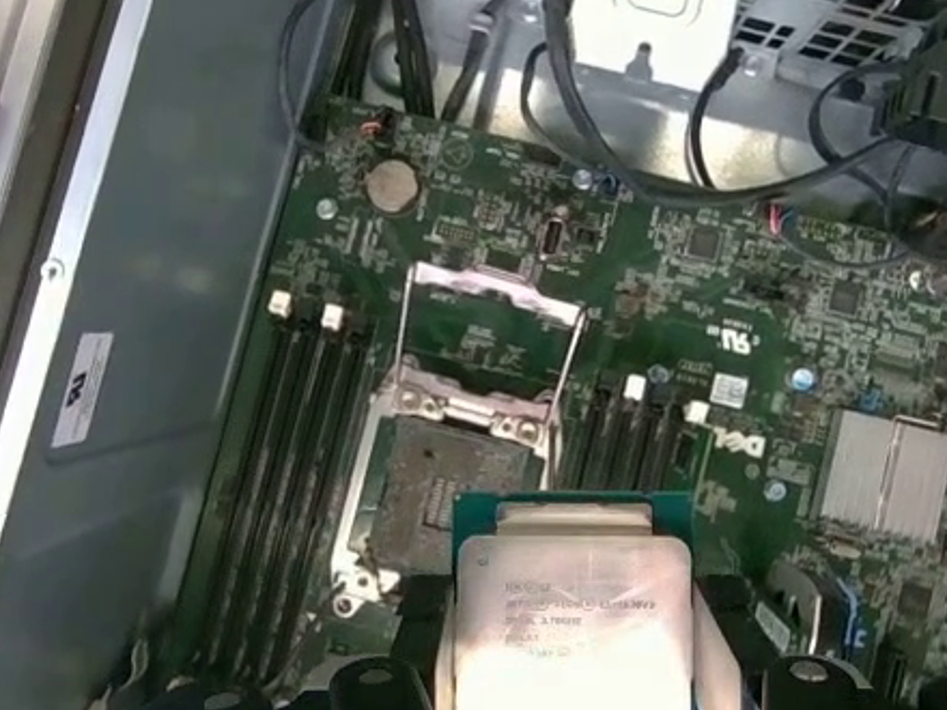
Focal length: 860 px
Q: Is the silver heatsink's width bigger than 10 centimeters? True or false?
A: False.
Q: Determine the distance from the silver heatsink located at (887, 472) to the cpu cover located at (470, 282).
A: It's about 17.2 centimeters.
